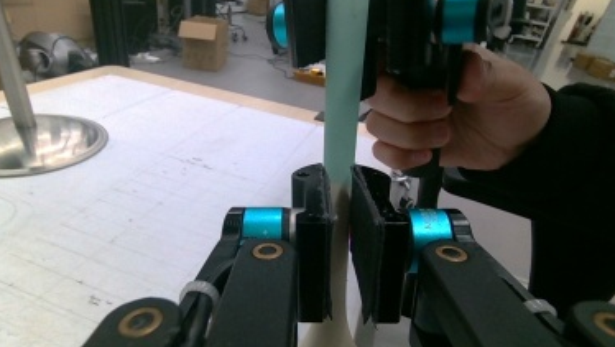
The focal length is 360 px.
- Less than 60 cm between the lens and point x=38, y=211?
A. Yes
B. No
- A
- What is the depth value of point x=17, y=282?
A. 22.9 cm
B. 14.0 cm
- A
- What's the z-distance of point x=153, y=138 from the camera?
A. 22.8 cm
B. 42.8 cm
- B
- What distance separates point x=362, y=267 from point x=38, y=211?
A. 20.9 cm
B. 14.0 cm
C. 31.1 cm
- C
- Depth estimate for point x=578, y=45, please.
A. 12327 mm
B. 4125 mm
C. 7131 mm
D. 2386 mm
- B
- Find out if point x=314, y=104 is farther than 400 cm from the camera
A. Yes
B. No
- B
